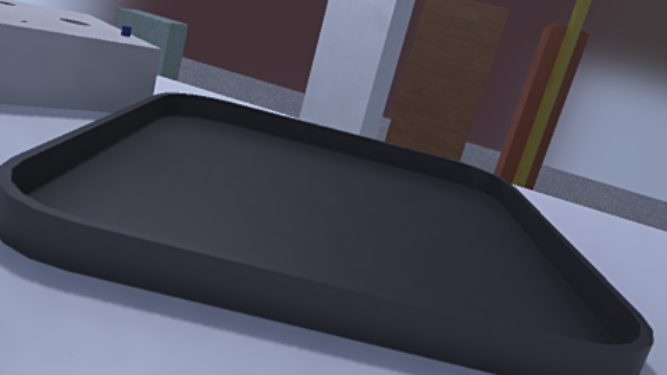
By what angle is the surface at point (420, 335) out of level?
90 deg

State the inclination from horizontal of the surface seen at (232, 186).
0 deg

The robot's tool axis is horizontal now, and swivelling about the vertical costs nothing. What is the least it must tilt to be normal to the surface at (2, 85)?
0 deg

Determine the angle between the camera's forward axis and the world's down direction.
74 deg

